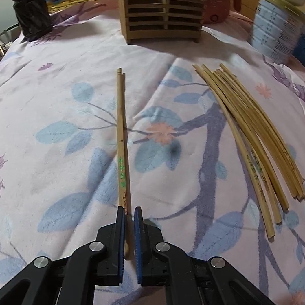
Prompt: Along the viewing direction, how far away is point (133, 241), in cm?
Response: Estimated at 12.1 cm.

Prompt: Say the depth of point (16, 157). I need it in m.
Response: The depth is 0.145 m.

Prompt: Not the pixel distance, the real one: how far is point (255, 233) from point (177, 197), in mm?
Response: 83 mm or so.

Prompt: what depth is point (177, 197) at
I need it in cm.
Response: Its depth is about 14.2 cm.

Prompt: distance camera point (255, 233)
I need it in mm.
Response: Approximately 130 mm.

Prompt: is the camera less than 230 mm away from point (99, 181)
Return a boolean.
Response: true

